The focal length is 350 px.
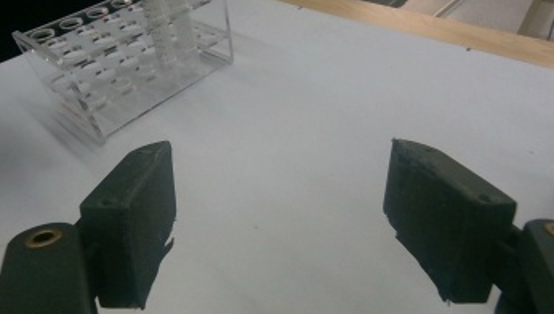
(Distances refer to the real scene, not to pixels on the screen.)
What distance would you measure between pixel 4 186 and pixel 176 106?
5.69 inches

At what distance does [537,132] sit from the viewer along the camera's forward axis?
0.870 ft

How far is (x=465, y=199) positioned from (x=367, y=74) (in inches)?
10.68

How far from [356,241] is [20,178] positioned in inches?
9.65

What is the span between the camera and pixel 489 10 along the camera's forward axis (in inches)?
79.15

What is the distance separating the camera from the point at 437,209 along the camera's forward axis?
0.083m

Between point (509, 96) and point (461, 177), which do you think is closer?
point (461, 177)

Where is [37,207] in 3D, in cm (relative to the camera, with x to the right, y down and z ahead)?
(-16.5, 3.5, 22.8)

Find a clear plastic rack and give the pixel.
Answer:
(127, 63)

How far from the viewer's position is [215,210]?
0.223m

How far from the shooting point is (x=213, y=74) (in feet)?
1.112

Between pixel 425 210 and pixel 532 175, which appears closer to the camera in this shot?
pixel 425 210

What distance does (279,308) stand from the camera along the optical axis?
0.581 ft

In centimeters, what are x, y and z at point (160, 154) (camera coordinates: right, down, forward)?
(-3.1, -0.1, 9.1)

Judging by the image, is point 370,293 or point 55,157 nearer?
point 370,293

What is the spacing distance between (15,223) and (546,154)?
364 millimetres

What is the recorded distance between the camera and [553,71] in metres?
0.320

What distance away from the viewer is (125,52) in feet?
0.864
